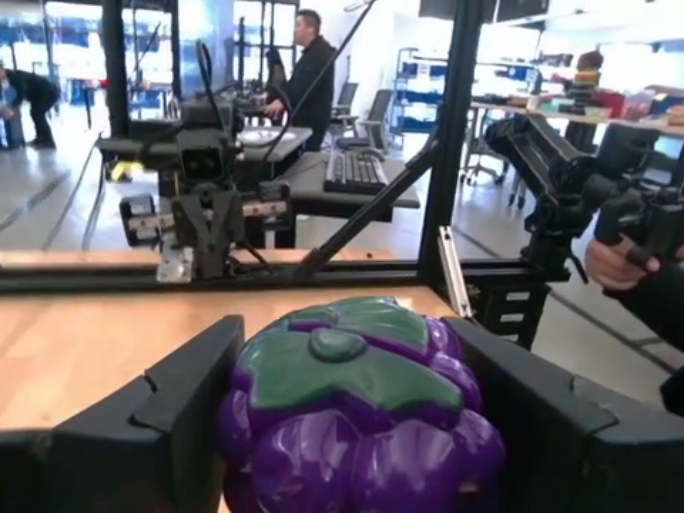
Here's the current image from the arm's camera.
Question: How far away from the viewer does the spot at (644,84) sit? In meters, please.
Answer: About 4.041 meters

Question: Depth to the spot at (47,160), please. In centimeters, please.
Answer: About 494.4 centimeters

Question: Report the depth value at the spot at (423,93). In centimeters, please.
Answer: About 523.5 centimeters

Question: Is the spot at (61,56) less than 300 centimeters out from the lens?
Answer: No

